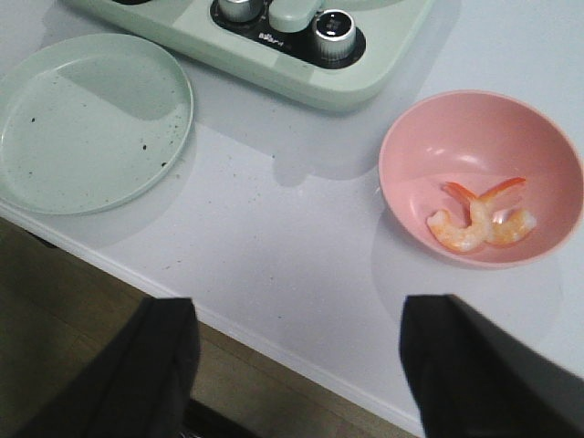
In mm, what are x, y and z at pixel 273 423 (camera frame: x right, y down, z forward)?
(-35, 475, 998)

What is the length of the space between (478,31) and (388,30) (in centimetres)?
13.1

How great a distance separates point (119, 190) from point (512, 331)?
0.317m

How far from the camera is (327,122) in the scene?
15.59 inches

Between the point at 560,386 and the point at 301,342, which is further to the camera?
the point at 301,342

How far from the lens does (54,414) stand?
7.0cm

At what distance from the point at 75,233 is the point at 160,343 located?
0.310 m

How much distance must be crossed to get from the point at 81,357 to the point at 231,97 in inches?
36.81

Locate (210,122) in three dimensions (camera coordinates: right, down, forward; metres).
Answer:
(-0.070, -0.076, 0.398)

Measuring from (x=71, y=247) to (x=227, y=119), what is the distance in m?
0.167

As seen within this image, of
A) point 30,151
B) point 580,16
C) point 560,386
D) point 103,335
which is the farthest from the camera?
point 103,335

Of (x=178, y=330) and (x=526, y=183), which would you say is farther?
(x=526, y=183)

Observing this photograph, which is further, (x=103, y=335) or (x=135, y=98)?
(x=103, y=335)

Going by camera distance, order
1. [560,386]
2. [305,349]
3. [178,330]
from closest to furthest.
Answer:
1. [560,386]
2. [178,330]
3. [305,349]

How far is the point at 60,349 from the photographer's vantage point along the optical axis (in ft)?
3.615

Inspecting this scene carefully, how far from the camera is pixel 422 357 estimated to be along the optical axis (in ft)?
0.315

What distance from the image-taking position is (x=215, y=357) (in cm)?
106.5

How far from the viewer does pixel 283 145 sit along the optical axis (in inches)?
15.25

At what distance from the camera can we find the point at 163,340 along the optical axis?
0.291 ft

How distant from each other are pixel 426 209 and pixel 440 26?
20.2 centimetres

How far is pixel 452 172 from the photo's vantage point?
0.359 m

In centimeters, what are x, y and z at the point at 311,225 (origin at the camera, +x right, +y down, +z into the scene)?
(1.8, 1.4, 35.7)

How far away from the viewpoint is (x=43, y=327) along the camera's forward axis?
1.129 m
